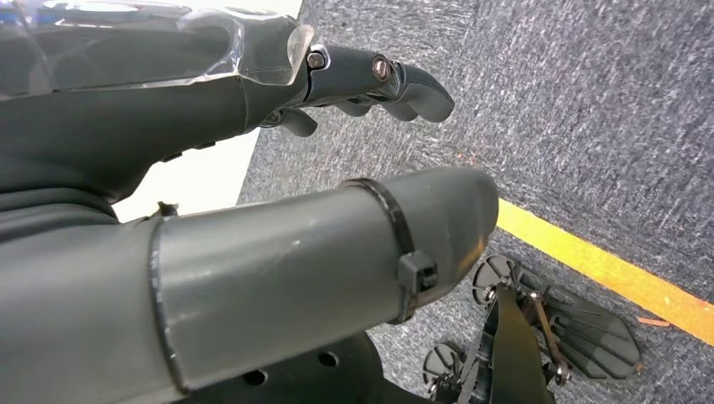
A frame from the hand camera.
> Is pixel column 445, row 78 located more distant from the camera compared to pixel column 594, row 339?
A: No
B: Yes
B: Yes
> How far back from the lens is pixel column 704, row 238?
A: 0.617 m
B: 0.865 m
C: 0.440 m
D: 0.314 m
C: 0.440 m
> Looking at this photo, what's the depth of pixel column 601, row 240?
A: 0.514 m
B: 0.245 m
A: 0.514 m
> Estimate the camera's range to pixel column 588, row 137.
A: 0.850 m
B: 0.534 m
B: 0.534 m
> What is the true 3D distance from pixel column 528, row 36 to pixel column 704, row 238?
A: 0.739 m
B: 1.407 m
C: 0.388 m
D: 2.680 m
C: 0.388 m
> For the log: distance between pixel column 594, row 267 and pixel column 445, row 78?
A: 0.245 m
B: 0.423 m
B: 0.423 m
